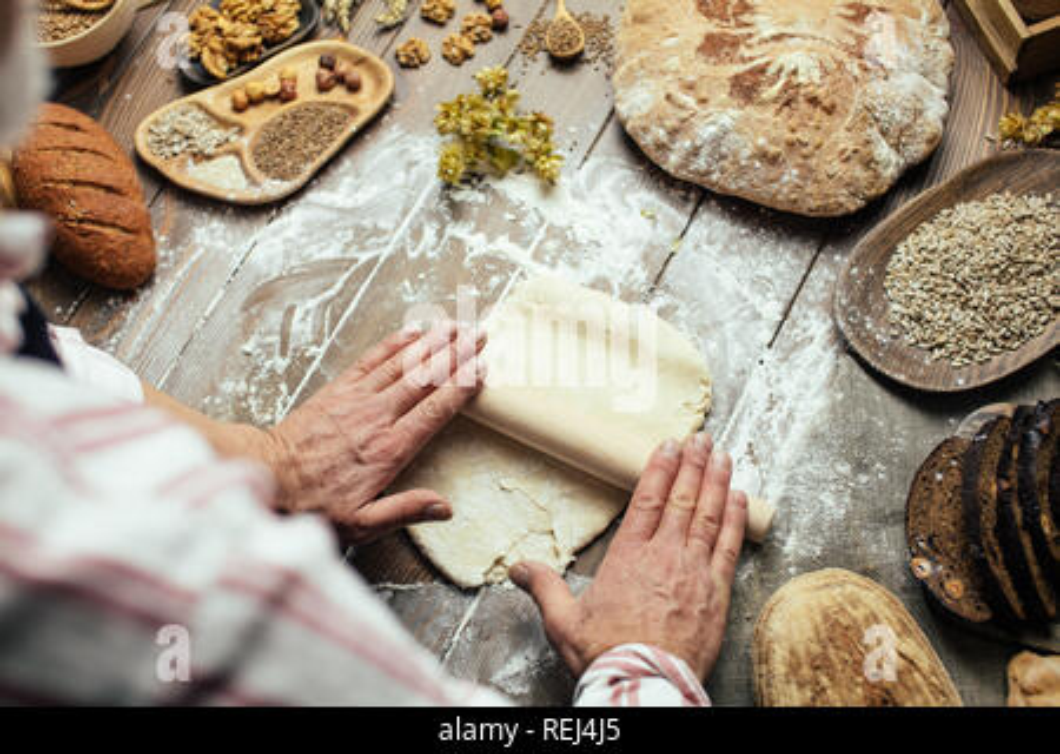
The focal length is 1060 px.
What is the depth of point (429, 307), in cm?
78.0
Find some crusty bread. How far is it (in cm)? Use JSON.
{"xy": [844, 649], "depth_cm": 65.7}
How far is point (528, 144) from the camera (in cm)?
79.0
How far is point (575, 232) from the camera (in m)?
0.791
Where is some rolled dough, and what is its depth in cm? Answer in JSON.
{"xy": [557, 430], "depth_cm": 69.8}
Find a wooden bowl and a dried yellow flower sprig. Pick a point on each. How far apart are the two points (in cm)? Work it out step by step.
Wooden bowl: at (267, 114), depth ≈ 82.1 cm
Dried yellow flower sprig: at (493, 133), depth ≈ 78.7 cm
Gap in the image plane ≈ 17.8 cm
Depth gap = 82.1 − 78.7 = 3.4 cm
Straight-line distance = √(gap in the image plane² + depth gap²) = √(17.8² + 3.4²) = 18.1 cm
